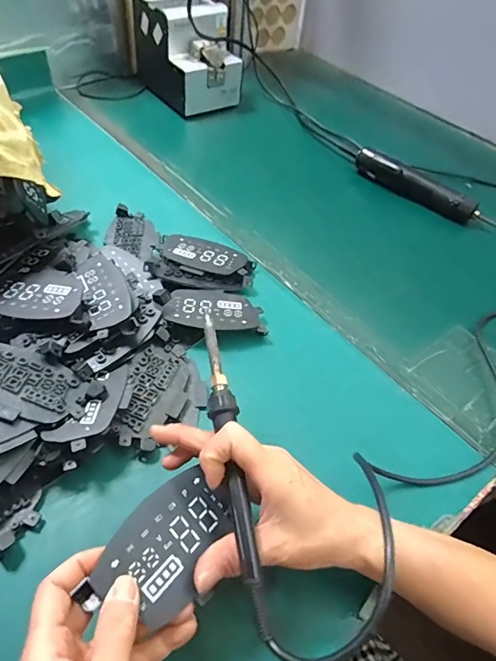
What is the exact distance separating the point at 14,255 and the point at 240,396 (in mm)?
278

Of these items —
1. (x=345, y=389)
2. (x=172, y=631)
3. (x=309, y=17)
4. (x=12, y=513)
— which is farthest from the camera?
(x=309, y=17)

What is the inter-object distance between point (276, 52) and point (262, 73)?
27.3cm

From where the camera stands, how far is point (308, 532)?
0.265 meters

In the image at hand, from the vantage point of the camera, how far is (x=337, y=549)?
0.270 m

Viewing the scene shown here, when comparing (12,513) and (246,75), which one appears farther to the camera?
(246,75)

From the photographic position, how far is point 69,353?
0.388 m

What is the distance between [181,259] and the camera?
0.513 m

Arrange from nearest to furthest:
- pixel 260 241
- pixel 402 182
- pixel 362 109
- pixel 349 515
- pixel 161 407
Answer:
pixel 349 515, pixel 161 407, pixel 260 241, pixel 402 182, pixel 362 109

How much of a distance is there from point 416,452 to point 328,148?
22.23 inches

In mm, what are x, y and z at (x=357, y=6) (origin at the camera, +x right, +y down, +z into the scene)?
(224, -669, 922)

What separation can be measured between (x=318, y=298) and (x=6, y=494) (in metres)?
0.379

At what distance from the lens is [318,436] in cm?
45.3

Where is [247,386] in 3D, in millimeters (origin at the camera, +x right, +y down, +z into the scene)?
(-1, 60, 465)

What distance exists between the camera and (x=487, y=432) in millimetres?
431

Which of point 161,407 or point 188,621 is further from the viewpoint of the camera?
point 161,407

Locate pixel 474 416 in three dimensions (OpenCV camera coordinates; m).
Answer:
(0.226, 0.087, 0.443)

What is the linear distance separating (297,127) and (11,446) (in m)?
0.735

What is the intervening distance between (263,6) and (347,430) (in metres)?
0.977

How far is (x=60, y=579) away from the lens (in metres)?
0.242

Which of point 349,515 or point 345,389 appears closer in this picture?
point 349,515

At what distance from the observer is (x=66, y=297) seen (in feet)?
1.325

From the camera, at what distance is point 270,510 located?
267 mm
